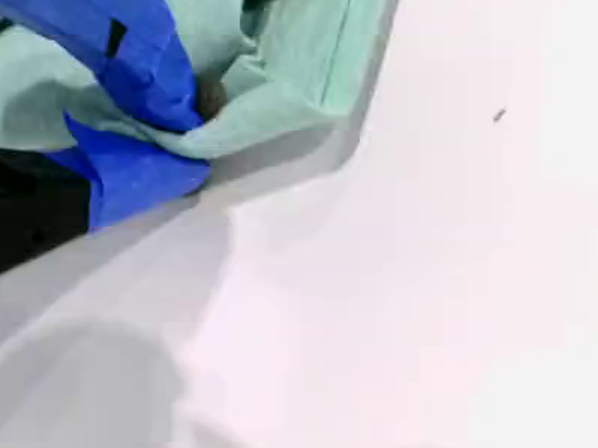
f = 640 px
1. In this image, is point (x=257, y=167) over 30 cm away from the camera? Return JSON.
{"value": false}
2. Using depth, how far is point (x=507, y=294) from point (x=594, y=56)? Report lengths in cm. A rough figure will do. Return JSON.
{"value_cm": 6}
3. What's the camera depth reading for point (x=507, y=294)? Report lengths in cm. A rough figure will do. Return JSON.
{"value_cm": 13}
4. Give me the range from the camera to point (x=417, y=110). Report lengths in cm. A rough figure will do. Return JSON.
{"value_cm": 15}
